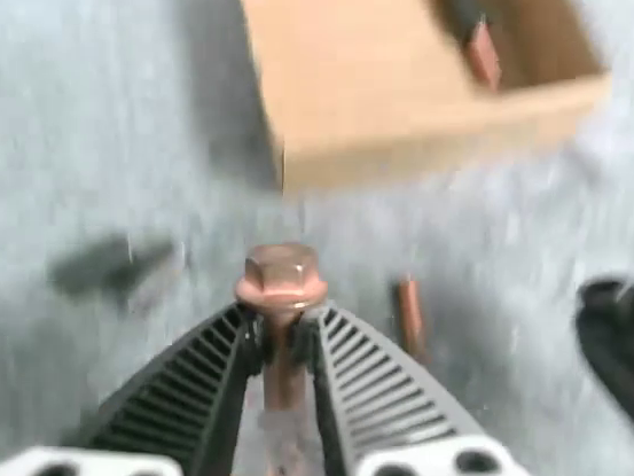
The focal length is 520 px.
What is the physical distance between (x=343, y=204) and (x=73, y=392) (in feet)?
0.493

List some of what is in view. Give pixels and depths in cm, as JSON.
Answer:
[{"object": "blurred dark sleeve", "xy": [118, 264], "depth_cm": 23.2}, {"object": "copper bolt", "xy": [280, 278], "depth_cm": 11.9}]

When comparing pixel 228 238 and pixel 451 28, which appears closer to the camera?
pixel 228 238

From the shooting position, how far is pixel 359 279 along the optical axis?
9.80 inches

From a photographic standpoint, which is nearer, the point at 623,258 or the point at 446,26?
the point at 623,258

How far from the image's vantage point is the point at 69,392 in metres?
0.224

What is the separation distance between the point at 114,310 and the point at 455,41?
233 mm

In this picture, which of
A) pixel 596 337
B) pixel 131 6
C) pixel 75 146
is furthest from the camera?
pixel 131 6

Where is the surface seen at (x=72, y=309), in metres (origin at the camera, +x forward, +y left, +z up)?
(0.236, 0.112, -0.033)

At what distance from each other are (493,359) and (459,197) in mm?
81

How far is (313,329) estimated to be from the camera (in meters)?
0.116

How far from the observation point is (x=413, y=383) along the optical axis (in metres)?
0.096

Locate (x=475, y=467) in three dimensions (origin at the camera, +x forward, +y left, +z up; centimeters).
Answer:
(7.8, -2.3, -3.4)

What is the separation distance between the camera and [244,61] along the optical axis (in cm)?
28.5

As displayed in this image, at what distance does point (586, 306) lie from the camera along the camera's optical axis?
190 mm

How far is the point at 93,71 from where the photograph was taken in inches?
10.95

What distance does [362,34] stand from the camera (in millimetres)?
294
